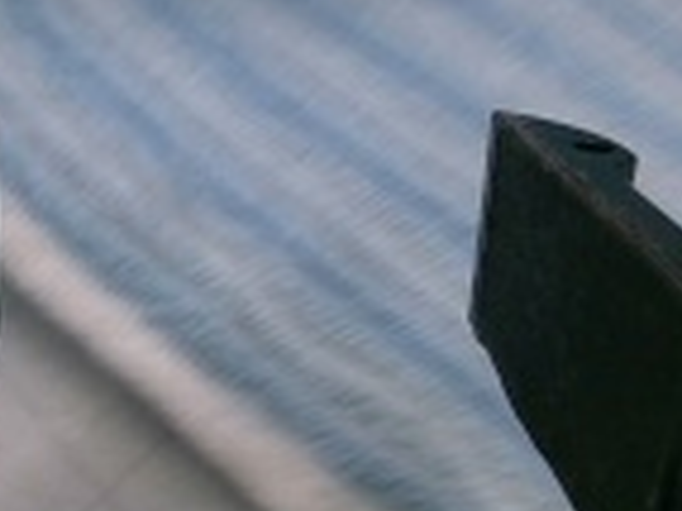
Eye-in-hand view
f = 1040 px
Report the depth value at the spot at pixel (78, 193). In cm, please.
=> The camera is 13.3 cm from the spot at pixel (78, 193).
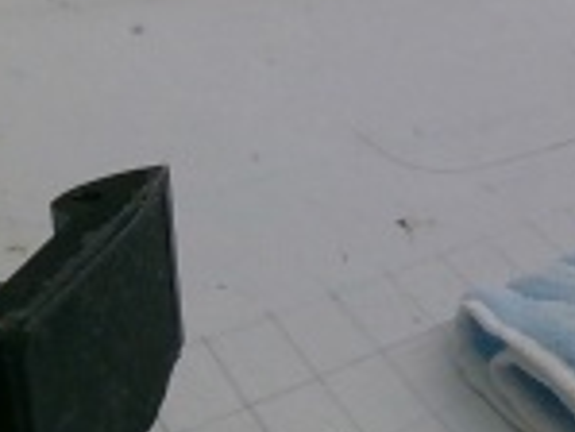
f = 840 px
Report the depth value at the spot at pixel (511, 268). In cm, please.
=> The camera is 25.7 cm from the spot at pixel (511, 268).
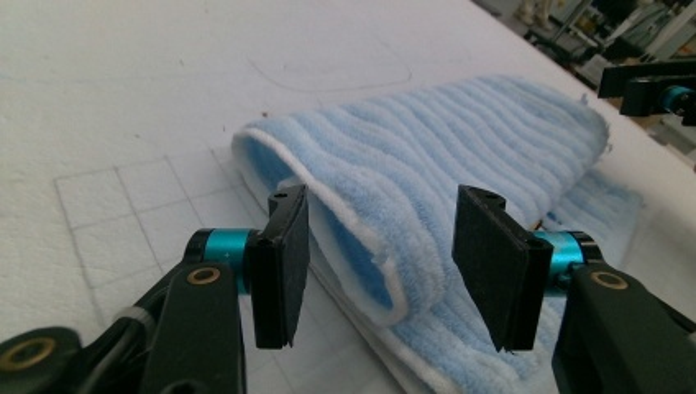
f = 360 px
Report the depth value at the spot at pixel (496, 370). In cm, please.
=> The camera is 13.6 cm from the spot at pixel (496, 370).
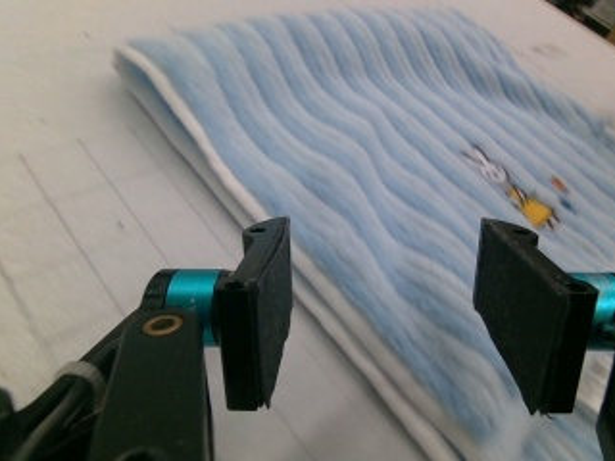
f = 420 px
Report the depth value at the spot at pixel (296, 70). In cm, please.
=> The camera is 21.1 cm from the spot at pixel (296, 70).
